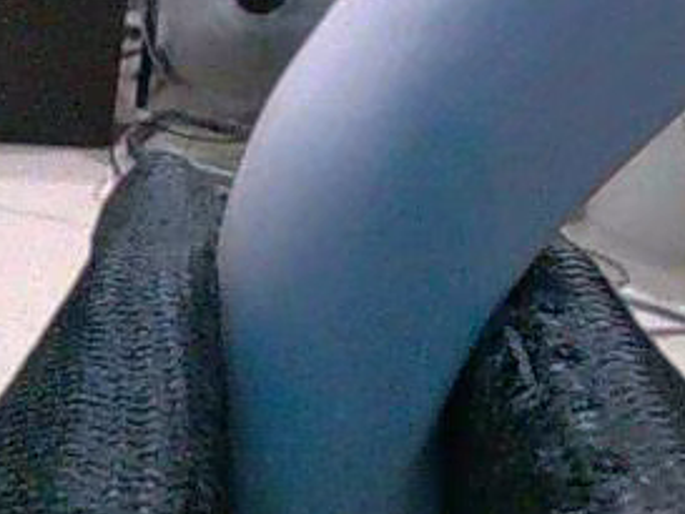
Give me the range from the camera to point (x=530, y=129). approximately 68 mm
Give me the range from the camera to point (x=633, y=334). approximately 75 mm
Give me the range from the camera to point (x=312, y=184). approximately 73 mm
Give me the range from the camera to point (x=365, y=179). approximately 70 mm
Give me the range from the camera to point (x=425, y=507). approximately 82 mm
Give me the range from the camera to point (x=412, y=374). approximately 74 mm
